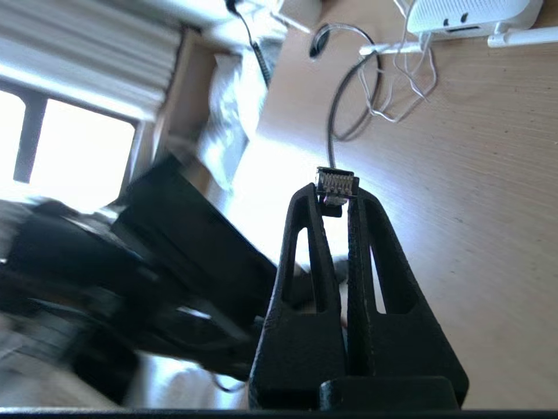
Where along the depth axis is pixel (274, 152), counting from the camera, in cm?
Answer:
~103.3 centimetres
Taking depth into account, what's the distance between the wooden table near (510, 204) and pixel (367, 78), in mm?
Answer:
~396 millimetres
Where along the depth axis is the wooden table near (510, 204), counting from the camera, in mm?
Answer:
~371 millimetres
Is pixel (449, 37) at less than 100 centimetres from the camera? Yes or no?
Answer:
Yes
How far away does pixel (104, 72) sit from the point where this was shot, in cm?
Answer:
~214.9 centimetres
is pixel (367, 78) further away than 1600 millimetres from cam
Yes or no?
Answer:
No
